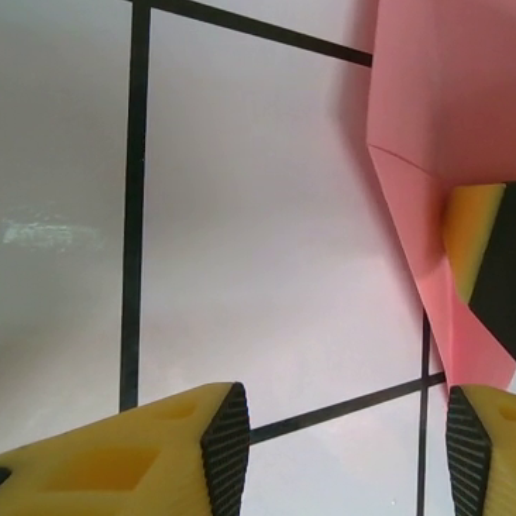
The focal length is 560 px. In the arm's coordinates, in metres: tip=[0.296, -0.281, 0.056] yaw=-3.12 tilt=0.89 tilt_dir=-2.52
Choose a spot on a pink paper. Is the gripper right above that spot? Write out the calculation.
Pink paper: pixel (501, 4)
Where the gripper would land: (203, 356)
Error right in the image ≈ 0.108 m
Error up in the image ≈ 0.103 m
Image right, in the arm's axes = (cos(yaw), sin(yaw)) = (cos(-3.12), sin(-3.12)) = (-1.000, -0.022)
Image up, in the arm's axes = (-sin(yaw), cos(yaw)) = (0.022, -1.000)
Move = error right × image right + error up × image up = 0.108 × (-1.000, -0.022) + 0.103 × (0.022, -1.000) = (-0.106, -0.105) m
New position = tip + move = (0.296, -0.281) + (-0.106, -0.105) = (0.190, -0.386) m
Length of the move = √((-0.106)² + (-0.105)²) = 0.149 m
Lined up (within 0.02 m)? 0.149 ≥ 0.02, so no
